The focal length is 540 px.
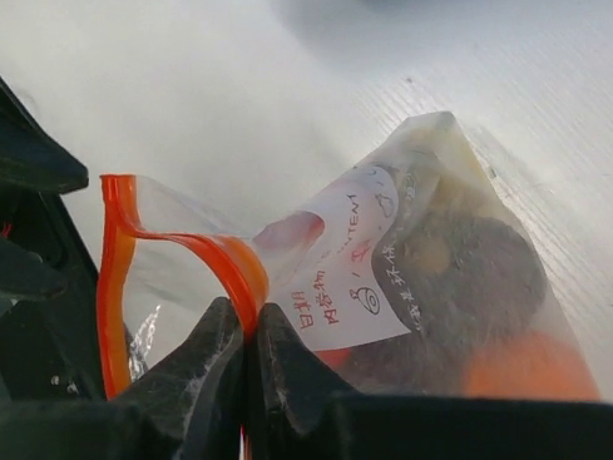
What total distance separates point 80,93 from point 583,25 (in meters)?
0.42

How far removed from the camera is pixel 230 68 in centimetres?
45.1

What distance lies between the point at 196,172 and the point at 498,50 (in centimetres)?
24.4

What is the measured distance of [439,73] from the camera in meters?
0.40

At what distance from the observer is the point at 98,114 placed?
0.49 metres

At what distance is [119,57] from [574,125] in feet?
1.25

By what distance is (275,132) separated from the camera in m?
0.43

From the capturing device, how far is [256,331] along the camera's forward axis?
12.3cm

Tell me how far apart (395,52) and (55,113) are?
12.82 inches

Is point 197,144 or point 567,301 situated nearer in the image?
point 567,301

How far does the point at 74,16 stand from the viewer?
516mm

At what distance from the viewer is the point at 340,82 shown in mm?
419

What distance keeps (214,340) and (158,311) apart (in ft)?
1.13

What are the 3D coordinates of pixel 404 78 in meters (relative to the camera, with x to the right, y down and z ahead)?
(0.070, -0.111, 0.404)

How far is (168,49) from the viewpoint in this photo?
0.47 metres

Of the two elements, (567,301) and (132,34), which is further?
(132,34)

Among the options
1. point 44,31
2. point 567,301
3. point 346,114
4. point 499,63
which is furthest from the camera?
point 44,31

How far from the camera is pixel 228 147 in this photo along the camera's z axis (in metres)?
0.44

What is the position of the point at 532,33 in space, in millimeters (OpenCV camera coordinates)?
(151, -133, 381)

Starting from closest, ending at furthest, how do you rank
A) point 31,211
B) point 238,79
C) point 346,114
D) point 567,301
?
point 567,301 → point 346,114 → point 238,79 → point 31,211

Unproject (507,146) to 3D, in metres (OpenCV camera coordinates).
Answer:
(0.133, -0.056, 0.376)

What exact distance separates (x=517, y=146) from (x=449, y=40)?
0.09 metres
